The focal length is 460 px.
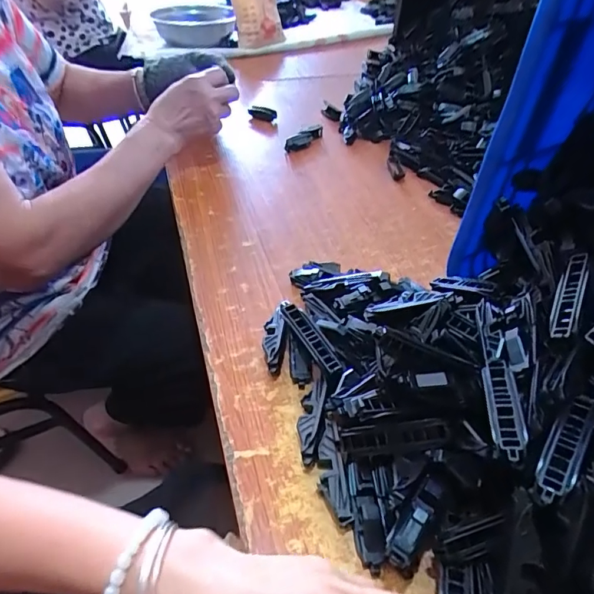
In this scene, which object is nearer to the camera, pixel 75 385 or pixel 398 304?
pixel 398 304

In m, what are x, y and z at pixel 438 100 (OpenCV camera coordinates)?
(0.222, -0.308, 0.725)

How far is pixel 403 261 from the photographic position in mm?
530

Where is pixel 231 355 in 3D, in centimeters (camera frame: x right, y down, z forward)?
(-5.9, 5.3, 42.1)

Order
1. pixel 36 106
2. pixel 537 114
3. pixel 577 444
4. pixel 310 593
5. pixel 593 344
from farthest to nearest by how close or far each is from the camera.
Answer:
pixel 36 106 → pixel 537 114 → pixel 593 344 → pixel 577 444 → pixel 310 593

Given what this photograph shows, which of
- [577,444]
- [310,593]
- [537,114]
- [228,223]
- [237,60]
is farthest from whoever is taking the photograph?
[237,60]

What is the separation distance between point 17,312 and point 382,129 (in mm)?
597

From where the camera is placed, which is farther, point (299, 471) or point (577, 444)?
point (299, 471)

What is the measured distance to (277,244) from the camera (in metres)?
0.531

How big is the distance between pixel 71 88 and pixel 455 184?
644 mm

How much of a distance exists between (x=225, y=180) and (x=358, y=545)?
1.574 feet

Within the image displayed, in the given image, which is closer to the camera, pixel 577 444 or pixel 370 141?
pixel 577 444

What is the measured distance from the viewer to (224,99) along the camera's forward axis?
624 millimetres

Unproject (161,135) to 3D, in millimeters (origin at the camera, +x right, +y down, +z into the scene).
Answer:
(-174, -208, 594)

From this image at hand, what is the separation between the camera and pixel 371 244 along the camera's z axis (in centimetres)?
54.5

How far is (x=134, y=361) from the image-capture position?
674 mm

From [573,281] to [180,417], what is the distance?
0.581m

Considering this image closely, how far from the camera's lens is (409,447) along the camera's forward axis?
1.058 ft

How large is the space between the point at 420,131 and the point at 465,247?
0.331m

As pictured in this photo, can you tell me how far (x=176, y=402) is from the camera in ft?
2.302

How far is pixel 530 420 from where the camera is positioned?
0.295 m

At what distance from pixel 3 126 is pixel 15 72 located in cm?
18.3

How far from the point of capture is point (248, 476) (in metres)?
0.342
